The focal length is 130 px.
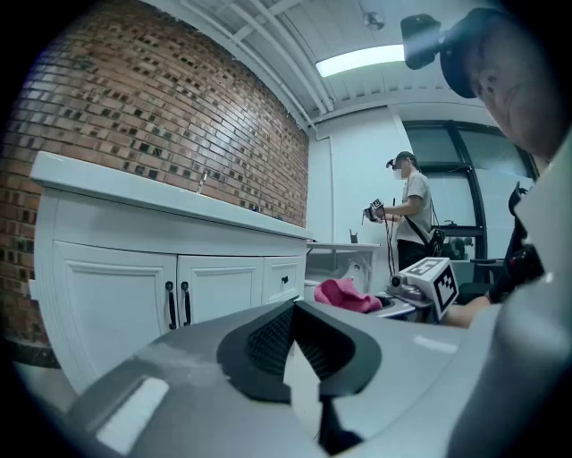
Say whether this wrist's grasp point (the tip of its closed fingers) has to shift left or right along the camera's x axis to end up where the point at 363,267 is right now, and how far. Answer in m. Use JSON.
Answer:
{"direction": "right", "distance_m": 0.556}

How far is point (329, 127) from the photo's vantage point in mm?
1812

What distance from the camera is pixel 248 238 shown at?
1.445 feet

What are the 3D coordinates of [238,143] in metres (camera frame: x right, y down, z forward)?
(-0.404, -0.682, 0.903)

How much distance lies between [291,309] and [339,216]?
1619mm

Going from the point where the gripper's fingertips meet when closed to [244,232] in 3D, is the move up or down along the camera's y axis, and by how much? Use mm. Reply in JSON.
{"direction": "up", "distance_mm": 51}

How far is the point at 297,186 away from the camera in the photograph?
1.644 m

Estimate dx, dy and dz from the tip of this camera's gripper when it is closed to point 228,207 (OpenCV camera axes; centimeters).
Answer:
(-17.2, -11.8, 22.7)

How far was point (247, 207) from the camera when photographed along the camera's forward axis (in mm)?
1009

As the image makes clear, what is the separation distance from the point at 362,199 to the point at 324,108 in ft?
5.066

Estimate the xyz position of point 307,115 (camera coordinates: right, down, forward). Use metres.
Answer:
(0.246, -1.704, 1.625)

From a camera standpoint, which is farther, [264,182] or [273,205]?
[273,205]

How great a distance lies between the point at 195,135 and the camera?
62.8 centimetres

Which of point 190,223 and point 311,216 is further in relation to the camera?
point 311,216

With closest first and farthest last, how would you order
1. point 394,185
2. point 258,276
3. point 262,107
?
point 258,276, point 262,107, point 394,185

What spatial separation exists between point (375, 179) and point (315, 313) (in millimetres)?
1794

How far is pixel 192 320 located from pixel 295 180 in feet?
5.348

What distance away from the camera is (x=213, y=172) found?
0.762 meters

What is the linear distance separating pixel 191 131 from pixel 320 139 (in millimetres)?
1858

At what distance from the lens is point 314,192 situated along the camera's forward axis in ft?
5.932

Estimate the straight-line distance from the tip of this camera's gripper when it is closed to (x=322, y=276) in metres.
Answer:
1.210

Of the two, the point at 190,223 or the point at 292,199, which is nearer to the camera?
the point at 190,223

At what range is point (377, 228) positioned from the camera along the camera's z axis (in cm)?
134.2

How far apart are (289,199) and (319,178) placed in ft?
2.106

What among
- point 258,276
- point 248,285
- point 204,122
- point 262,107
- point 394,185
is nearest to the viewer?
point 248,285

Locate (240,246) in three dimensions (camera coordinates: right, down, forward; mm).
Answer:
(-158, 48, 416)

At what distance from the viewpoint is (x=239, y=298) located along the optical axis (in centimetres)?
40.3
